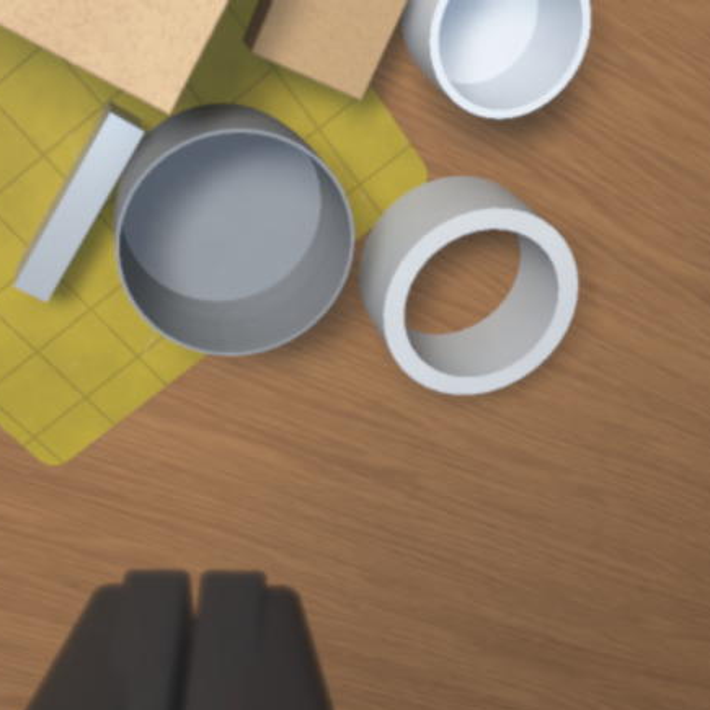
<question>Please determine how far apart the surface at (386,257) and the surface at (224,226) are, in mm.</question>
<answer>About 77 millimeters.</answer>
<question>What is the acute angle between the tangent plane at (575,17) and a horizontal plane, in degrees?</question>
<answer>About 87°.</answer>
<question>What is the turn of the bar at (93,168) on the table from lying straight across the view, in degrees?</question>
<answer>About 55°.</answer>
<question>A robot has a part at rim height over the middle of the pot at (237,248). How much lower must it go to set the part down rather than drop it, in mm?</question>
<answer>About 52 millimeters.</answer>
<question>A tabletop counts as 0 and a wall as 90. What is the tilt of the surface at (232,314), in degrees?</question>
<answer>About 86°.</answer>
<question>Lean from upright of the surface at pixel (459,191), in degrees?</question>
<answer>About 0°.</answer>
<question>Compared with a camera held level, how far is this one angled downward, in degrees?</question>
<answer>About 59°.</answer>
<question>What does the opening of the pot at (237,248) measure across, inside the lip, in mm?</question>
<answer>About 99 millimeters.</answer>
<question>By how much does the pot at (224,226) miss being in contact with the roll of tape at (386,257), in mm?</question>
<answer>About 23 millimeters.</answer>
